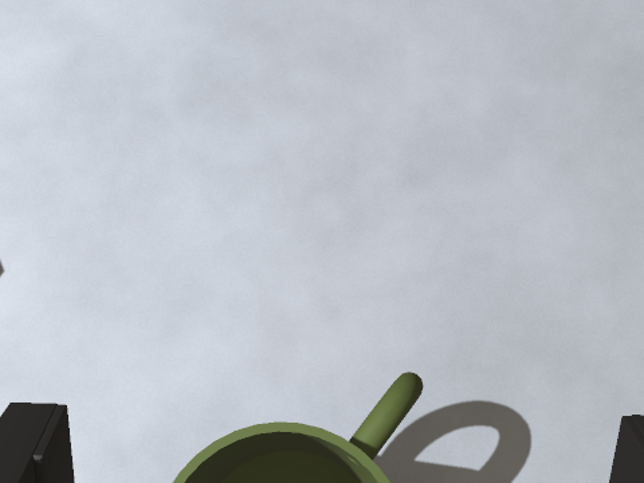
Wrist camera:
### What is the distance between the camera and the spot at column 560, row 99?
0.401 m.

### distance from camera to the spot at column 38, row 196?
0.385 m.

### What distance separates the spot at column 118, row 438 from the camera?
0.353 m.

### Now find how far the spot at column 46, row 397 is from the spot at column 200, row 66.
0.167 m.

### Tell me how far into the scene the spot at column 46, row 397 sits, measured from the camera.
0.358 m.

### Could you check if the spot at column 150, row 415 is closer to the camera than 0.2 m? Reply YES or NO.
NO.

